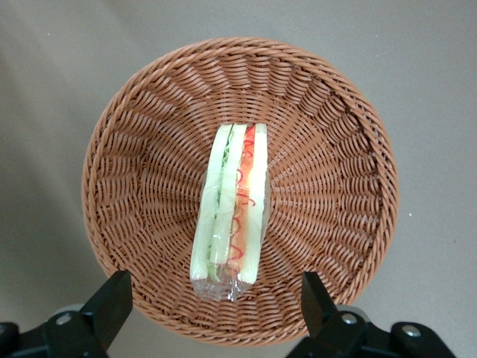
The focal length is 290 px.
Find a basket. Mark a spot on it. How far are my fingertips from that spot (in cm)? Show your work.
Where the fingertips would meet: pixel (219, 275), depth ≈ 16.3 cm
Basket: pixel (149, 134), depth ≈ 29.9 cm
Forward = object depth − fingertip depth = 29.9 − 16.3 = 13.6 cm
Right of the fingertips ≈ -8.2 cm
Down from the fingertips ≈ -10.2 cm
Straight-line distance = √(forward² + right² + down²) = √(13.6² + (-8.2)² + (-10.2)²) = 18.9 cm
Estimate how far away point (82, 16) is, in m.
0.294
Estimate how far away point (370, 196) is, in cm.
27.4
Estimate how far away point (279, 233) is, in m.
0.309
